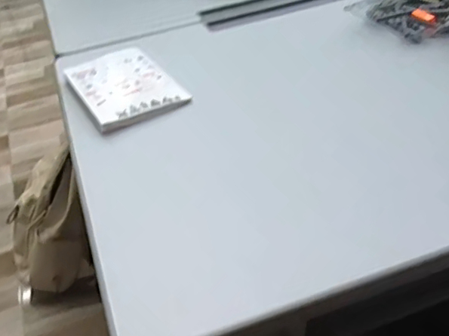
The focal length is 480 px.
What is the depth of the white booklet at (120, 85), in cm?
59.6
